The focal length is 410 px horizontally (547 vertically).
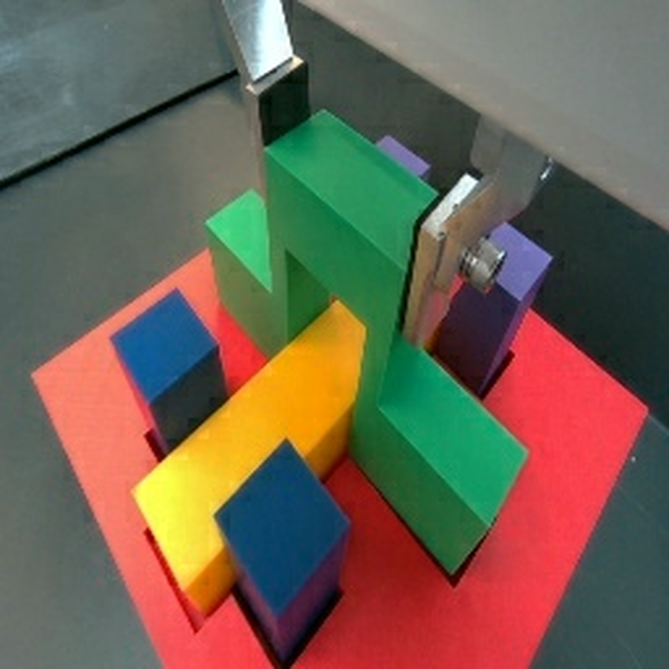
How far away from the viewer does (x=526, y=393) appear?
0.704 ft

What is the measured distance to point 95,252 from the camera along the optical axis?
0.33 meters

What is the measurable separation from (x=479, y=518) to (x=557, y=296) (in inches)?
8.36

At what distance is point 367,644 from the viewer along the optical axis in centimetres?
15.7

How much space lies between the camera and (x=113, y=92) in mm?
398

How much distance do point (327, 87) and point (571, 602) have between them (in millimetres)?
374

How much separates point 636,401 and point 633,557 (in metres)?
0.07

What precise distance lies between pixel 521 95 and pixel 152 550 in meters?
0.18

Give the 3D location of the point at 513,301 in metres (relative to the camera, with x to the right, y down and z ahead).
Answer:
(0.080, -0.010, 0.174)

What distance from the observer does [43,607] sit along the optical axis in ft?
0.68

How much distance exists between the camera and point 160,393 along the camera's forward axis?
0.472 feet

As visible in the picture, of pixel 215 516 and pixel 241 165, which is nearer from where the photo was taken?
pixel 215 516

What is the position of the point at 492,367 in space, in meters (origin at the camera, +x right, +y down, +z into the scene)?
(0.084, 0.013, 0.207)

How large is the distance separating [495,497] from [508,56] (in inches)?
4.26

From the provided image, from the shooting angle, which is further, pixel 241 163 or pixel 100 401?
pixel 241 163

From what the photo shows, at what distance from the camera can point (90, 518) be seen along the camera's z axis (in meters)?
0.23

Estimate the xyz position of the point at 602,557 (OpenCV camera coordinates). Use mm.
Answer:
(156, 95, 229)

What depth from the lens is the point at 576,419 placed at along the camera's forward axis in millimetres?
208

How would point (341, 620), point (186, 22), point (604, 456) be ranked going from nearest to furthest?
point (341, 620) < point (604, 456) < point (186, 22)

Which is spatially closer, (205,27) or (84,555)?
(84,555)

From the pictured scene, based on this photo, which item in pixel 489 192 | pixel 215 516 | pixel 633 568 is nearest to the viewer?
pixel 489 192

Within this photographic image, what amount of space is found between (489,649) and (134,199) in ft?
1.17

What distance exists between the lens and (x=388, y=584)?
168 mm
